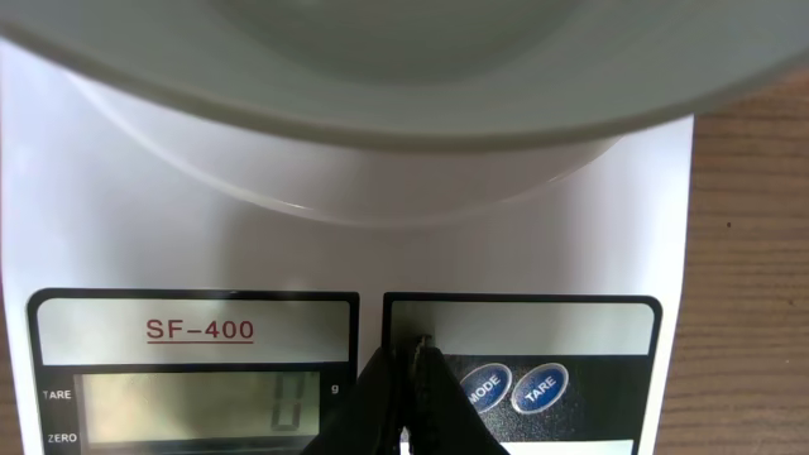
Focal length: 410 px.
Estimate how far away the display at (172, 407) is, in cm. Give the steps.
Physical size ≈ 5.1 cm
Edges: (82, 409), (319, 404)
Size in the image = √((319 − 82)² + (409 − 404)²) = 237 px
Distance from the camera = focal length × physical size / size in the image = 410 × 5.1 / 237 = 8.8 cm
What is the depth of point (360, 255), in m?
0.09
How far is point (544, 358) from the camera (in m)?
0.10
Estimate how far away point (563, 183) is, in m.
0.09
